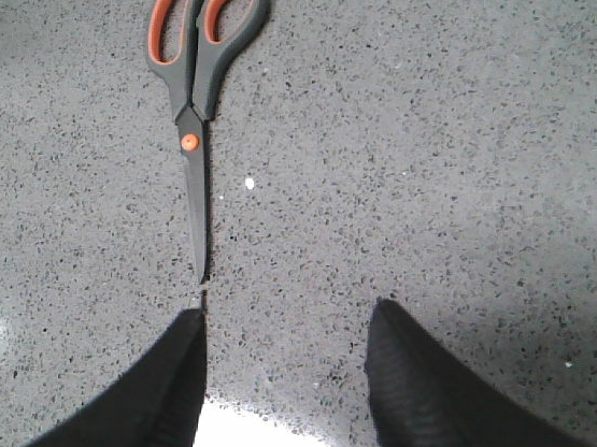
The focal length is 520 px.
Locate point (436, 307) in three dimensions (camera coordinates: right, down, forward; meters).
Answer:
(0.062, 0.038, 0.243)

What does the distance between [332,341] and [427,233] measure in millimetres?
68

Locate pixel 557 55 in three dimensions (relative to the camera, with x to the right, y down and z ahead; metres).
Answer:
(0.128, -0.083, 0.261)

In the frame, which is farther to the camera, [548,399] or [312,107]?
[312,107]

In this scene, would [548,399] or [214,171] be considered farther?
[214,171]

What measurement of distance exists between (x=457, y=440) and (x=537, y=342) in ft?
0.595

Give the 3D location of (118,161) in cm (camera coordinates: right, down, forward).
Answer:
(-10.8, -3.7, 31.5)

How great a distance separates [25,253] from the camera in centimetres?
31.4

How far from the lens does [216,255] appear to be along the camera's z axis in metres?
0.280

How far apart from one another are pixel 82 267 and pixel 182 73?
0.415 feet

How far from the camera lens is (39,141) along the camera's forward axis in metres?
0.337

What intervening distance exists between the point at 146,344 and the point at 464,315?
15.8cm

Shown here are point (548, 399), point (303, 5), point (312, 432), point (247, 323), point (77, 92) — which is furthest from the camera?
point (77, 92)

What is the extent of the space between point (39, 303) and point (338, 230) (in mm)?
176

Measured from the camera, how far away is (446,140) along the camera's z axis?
0.866ft

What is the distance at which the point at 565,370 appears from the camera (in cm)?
22.2

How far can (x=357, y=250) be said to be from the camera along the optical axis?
260mm

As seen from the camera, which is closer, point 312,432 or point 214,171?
point 312,432

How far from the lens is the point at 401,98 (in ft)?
0.910

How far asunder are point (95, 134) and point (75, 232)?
6.3 centimetres

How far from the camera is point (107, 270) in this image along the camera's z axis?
295 millimetres

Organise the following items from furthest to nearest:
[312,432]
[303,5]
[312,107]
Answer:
[303,5]
[312,107]
[312,432]

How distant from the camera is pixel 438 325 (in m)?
0.240
